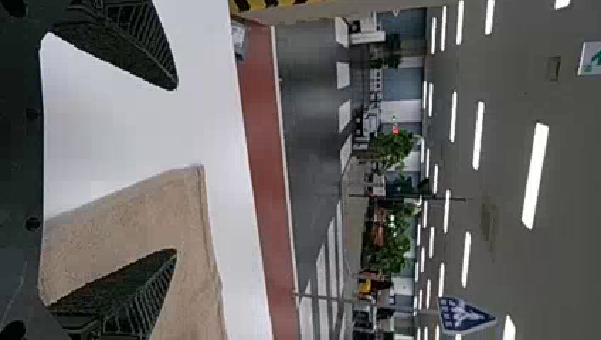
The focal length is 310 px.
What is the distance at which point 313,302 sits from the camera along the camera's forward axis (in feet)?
14.70

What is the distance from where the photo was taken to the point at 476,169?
18.963 feet

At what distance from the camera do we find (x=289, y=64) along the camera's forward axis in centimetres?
338.1

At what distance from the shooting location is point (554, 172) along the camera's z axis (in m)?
3.13

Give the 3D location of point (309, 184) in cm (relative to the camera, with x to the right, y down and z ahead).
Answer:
(12.5, 22.3, 426.4)

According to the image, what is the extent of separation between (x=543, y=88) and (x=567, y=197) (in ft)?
4.17

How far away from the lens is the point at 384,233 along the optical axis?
11.82 m

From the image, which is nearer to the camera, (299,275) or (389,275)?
(299,275)

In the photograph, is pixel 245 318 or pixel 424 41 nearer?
pixel 245 318

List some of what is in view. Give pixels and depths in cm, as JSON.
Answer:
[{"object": "towel", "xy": [192, 240], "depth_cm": 34.9}]

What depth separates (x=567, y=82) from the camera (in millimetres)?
2935

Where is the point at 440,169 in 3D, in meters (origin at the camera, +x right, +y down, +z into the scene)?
(4.441, 0.016, 9.750)

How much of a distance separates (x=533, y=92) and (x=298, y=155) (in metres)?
2.91

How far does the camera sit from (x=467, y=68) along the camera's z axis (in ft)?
21.76

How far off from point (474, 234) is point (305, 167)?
4054mm

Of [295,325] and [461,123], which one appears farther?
[461,123]

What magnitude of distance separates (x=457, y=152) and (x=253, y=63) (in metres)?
6.57

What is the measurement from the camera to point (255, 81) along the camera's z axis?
2.49m
